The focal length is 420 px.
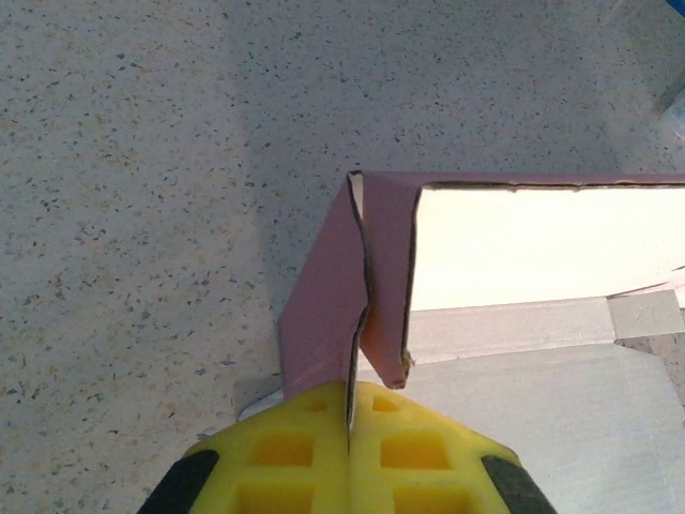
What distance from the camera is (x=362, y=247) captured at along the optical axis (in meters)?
0.08

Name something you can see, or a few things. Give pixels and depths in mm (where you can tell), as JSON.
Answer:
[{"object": "upright pink corner wall", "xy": [326, 322], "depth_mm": 110}, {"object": "white inner panel", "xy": [535, 246]}]

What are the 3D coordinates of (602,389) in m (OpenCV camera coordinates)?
(0.145, 0.074, 0.230)

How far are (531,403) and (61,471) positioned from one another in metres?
0.21

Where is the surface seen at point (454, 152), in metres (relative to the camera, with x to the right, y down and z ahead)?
(0.072, -0.067, 0.269)

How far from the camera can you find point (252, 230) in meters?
0.21

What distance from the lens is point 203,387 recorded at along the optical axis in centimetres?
17.8

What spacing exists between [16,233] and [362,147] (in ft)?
0.59

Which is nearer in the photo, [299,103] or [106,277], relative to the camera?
[106,277]

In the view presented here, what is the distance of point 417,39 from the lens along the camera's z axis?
11.93 inches

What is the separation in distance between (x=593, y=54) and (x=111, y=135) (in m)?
0.38

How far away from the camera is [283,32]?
0.27 m

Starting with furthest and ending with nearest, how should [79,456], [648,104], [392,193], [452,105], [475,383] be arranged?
[648,104]
[452,105]
[475,383]
[79,456]
[392,193]

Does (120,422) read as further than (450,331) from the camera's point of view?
No

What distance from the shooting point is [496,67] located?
12.36 inches

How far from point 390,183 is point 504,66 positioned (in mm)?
301

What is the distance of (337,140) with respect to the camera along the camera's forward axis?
248mm

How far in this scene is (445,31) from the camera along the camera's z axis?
12.42 inches
